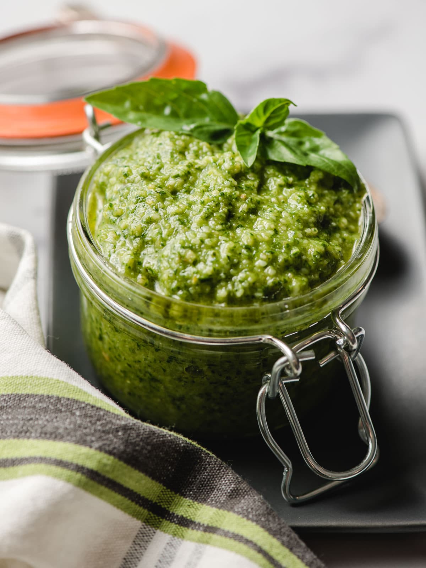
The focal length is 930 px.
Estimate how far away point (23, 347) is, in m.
0.285
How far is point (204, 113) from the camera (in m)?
0.312
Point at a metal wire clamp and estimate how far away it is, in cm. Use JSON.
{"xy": [280, 366], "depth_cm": 26.4}
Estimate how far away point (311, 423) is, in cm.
31.8
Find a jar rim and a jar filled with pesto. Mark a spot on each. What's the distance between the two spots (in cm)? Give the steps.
Jar rim: pixel (218, 311), depth ≈ 26.9 cm
Jar filled with pesto: pixel (211, 274), depth ≈ 27.1 cm
Gap in the image plane ≈ 1.1 cm
Depth gap = 27.1 − 26.9 = 0.2 cm
Total distance = √(gap in the image plane² + depth gap²) = √(1.1² + 0.2²) = 1.1 cm
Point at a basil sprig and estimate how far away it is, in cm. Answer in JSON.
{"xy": [226, 121], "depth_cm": 31.2}
